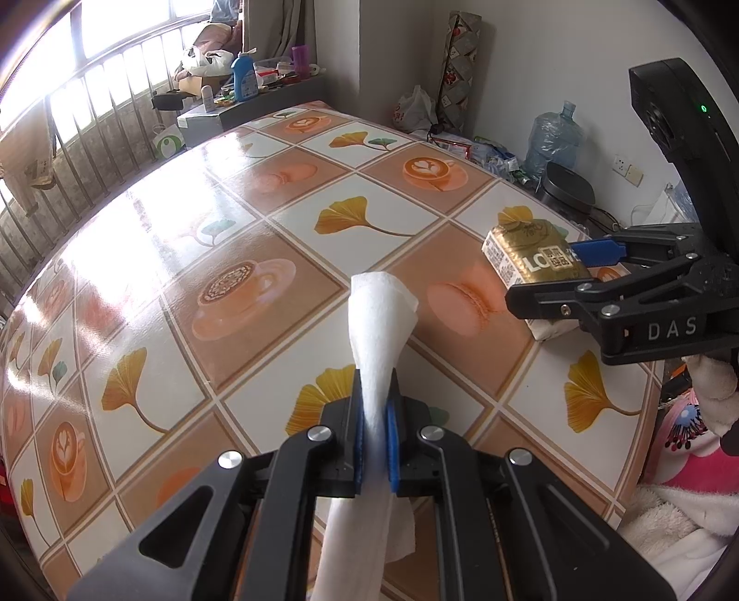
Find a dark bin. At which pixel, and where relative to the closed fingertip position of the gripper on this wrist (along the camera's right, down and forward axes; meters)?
(568, 192), offset (0.705, -0.459, 0.630)

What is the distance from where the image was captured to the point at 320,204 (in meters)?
0.207

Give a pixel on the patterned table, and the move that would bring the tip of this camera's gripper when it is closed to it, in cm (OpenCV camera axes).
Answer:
(184,230), offset (-15.7, -10.4, 6.7)

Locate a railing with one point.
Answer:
(69, 153)

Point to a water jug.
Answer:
(554, 138)

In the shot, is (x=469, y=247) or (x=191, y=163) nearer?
(x=469, y=247)

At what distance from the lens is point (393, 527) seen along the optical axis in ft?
0.278

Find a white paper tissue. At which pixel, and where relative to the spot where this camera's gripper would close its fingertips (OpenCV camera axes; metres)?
[379,318], offset (0.004, -0.032, -0.009)

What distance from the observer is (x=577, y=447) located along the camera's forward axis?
4.16 inches

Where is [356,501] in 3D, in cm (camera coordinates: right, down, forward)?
(-0.4, 6.2, 7.9)

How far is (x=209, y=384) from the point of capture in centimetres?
12.9

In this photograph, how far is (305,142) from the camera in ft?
0.900

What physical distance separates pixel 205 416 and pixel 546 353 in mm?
185

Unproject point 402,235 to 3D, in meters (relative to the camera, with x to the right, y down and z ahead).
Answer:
(0.022, -0.052, 0.187)

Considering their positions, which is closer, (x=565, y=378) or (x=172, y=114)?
(x=565, y=378)

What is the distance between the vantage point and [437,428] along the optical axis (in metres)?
0.077

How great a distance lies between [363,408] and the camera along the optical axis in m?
0.093

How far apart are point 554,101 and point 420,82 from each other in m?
0.700

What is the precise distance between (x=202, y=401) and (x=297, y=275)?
9.2 cm

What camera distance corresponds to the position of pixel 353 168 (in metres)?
0.237

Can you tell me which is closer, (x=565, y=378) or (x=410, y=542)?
(x=410, y=542)

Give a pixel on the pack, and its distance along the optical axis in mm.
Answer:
[530,258], 139 mm

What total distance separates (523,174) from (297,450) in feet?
4.572
